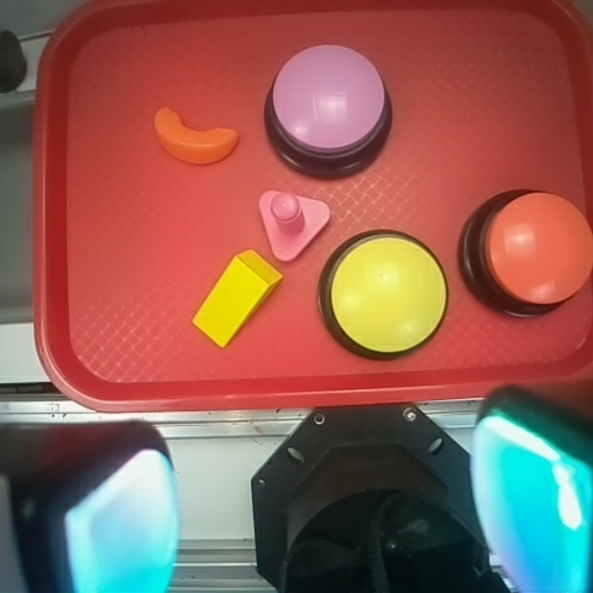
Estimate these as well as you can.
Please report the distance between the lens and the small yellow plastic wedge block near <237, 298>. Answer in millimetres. 262 millimetres
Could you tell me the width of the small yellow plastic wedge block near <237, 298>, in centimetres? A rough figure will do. 3 centimetres
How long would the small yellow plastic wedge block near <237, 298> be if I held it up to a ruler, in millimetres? 63 millimetres
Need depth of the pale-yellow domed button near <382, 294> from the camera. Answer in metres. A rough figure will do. 0.24 metres
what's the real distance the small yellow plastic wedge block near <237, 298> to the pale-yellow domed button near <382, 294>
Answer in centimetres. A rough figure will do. 9 centimetres
